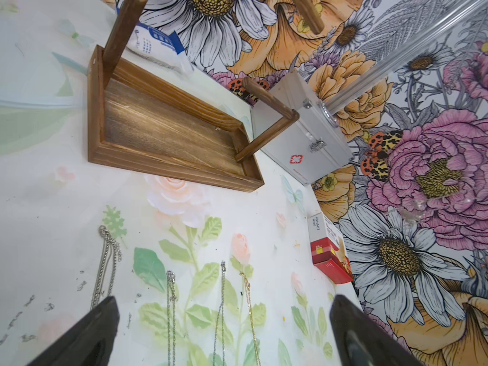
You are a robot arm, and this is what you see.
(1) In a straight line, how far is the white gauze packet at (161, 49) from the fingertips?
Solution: 17.2 inches
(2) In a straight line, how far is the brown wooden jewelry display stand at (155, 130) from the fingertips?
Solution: 11.6 inches
